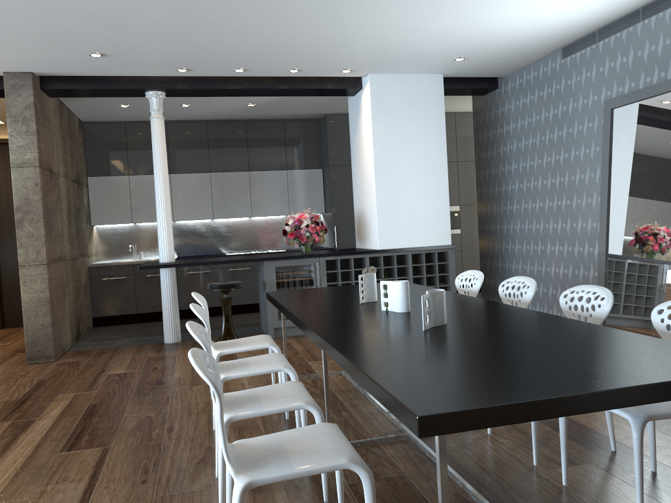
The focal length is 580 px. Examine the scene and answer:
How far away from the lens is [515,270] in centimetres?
737

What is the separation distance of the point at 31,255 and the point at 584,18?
5855 millimetres

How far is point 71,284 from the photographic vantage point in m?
7.11

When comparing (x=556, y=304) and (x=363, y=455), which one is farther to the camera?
(x=556, y=304)

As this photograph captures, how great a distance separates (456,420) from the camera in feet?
5.06

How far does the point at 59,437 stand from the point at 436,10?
430 cm

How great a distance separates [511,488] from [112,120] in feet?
25.6

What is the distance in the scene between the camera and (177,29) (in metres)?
4.97

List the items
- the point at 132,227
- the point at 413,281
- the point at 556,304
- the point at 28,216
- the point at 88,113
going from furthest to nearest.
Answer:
the point at 132,227
the point at 88,113
the point at 413,281
the point at 556,304
the point at 28,216

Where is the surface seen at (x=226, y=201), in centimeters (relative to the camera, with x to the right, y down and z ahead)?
(-170, -78, 907)

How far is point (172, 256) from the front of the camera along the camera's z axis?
6.75 metres

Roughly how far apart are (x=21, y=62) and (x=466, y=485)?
217 inches

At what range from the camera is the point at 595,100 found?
5.72 meters

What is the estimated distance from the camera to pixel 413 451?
3144 mm

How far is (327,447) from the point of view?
2.08m

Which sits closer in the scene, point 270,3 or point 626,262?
point 270,3

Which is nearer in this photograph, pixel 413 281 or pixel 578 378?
pixel 578 378

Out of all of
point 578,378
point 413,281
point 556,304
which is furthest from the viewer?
point 413,281

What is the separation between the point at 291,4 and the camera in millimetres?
4550

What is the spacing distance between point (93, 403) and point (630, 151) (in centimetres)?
500

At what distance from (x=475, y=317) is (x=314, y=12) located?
9.94 ft

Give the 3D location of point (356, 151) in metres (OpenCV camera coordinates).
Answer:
(0.27, -1.29, 7.52)

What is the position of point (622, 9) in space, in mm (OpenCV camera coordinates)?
(2517, -2126, 5103)
